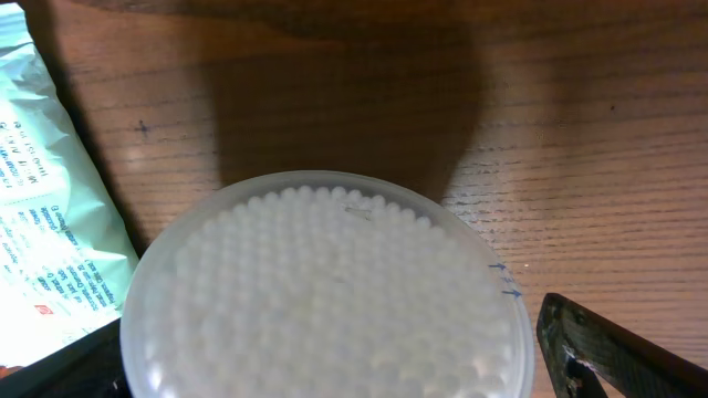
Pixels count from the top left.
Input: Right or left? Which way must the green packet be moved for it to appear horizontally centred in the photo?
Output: right
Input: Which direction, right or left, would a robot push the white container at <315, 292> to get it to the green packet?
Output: left
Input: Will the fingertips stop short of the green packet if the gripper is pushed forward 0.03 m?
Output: no
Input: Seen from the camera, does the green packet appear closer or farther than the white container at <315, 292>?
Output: farther
